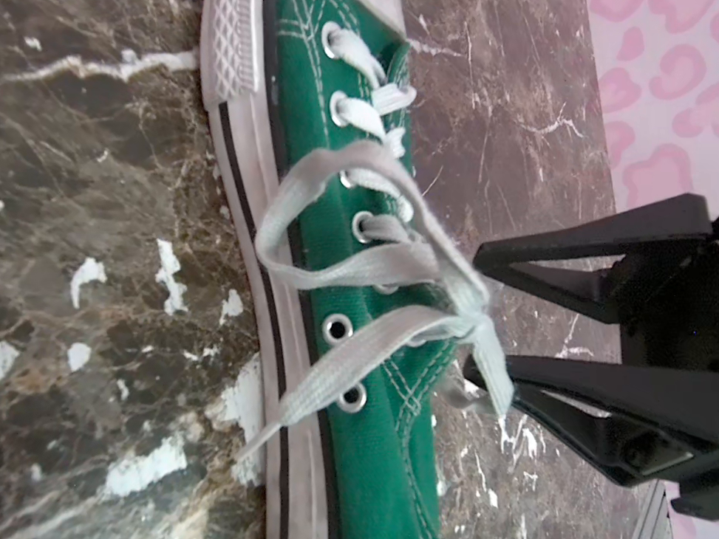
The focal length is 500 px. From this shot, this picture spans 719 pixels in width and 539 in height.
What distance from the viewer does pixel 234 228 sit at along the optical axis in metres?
0.16

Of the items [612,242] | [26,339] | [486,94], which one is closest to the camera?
[26,339]

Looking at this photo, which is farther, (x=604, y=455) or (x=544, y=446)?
(x=544, y=446)

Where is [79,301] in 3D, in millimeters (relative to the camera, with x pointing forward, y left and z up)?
(118, 71, -8)

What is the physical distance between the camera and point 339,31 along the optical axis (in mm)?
154

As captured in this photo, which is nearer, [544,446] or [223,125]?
[223,125]

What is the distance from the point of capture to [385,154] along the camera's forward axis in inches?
5.81

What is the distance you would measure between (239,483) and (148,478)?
0.105ft

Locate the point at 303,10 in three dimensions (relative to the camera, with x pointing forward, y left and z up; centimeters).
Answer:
(14.8, 1.7, 6.9)

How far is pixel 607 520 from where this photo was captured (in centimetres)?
47.6

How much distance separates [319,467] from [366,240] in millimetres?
65

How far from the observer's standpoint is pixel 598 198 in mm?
609

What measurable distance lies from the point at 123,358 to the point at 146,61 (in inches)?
3.23

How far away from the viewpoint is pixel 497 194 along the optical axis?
0.36 m

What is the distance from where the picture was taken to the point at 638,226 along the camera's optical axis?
20.2cm

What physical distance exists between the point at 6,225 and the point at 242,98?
2.86 inches

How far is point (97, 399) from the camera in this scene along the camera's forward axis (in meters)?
0.12

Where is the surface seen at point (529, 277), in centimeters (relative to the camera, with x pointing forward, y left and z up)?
(22.8, -7.2, -0.4)

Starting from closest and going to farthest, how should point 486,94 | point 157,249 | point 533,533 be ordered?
point 157,249 → point 533,533 → point 486,94

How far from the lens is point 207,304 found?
0.15m

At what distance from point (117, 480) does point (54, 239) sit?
0.06 metres

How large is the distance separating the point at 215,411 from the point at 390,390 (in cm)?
5.3

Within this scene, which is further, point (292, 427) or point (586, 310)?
point (586, 310)
